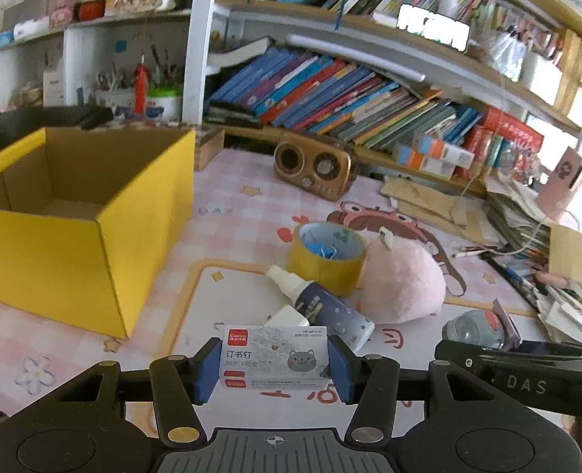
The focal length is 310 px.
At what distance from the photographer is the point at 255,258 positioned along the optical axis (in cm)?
34.7

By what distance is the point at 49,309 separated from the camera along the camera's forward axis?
0.677 feet

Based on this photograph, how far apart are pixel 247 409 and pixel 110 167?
33.3 cm

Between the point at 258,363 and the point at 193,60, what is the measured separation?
1.982 ft

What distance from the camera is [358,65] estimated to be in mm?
600

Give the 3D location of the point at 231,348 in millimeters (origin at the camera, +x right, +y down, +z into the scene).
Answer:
(-27, 50, 132)

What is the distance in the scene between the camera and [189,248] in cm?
34.0

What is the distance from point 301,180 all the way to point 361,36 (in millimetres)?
383

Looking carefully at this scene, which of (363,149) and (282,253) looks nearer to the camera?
(282,253)

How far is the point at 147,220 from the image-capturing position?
244mm

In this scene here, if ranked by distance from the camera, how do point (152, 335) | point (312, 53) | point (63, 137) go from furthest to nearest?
point (312, 53) > point (63, 137) > point (152, 335)

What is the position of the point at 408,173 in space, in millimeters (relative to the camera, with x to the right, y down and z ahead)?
(261, -144, 655)

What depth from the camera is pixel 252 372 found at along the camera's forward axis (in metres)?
0.125

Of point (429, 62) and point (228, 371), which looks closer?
point (228, 371)

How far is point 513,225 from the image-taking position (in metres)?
0.498

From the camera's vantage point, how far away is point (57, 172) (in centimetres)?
34.9

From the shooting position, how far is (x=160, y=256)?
292 mm

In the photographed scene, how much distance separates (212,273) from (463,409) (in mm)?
282

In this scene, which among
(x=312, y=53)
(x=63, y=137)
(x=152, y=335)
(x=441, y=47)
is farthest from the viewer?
(x=312, y=53)

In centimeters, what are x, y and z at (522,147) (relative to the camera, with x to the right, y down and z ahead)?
(57.9, -23.9, 60.7)

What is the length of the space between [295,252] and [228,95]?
1.641 ft

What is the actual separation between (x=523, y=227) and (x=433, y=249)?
0.788ft

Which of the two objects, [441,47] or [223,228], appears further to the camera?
[441,47]
